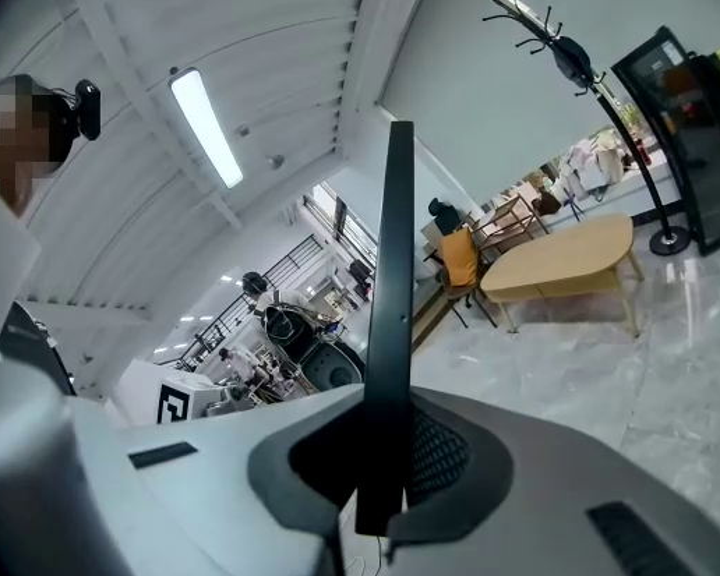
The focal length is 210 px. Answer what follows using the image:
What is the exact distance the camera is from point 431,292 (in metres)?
2.757

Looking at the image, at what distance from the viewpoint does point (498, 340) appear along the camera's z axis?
1.361 meters

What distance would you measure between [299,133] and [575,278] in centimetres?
294.1

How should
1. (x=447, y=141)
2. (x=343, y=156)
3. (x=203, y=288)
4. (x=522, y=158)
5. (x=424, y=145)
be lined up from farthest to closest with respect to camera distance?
(x=343, y=156)
(x=203, y=288)
(x=424, y=145)
(x=447, y=141)
(x=522, y=158)

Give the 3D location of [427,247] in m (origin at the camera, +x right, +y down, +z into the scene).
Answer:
(1.054, -0.641, 3.167)

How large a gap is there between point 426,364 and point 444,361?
231 millimetres

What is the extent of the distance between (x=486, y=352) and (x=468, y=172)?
188.7cm

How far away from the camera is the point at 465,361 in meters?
1.493

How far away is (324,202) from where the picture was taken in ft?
14.534

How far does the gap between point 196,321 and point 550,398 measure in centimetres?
465.7

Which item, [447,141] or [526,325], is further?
[447,141]

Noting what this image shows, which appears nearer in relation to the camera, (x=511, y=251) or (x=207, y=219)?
(x=511, y=251)

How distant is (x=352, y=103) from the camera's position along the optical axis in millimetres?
2082

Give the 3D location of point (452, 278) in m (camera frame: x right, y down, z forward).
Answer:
(0.868, -0.092, 1.860)

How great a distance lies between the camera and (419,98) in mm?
1708

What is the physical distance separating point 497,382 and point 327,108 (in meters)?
3.239

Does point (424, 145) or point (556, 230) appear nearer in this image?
point (556, 230)

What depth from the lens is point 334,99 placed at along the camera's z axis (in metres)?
2.054

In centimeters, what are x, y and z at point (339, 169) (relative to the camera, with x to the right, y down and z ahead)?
(-36.1, -189.6, 314.6)

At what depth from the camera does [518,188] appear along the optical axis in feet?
6.044

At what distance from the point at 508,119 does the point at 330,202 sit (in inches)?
148.25

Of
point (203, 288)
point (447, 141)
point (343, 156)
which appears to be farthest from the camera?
point (343, 156)

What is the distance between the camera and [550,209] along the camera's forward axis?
1297 millimetres
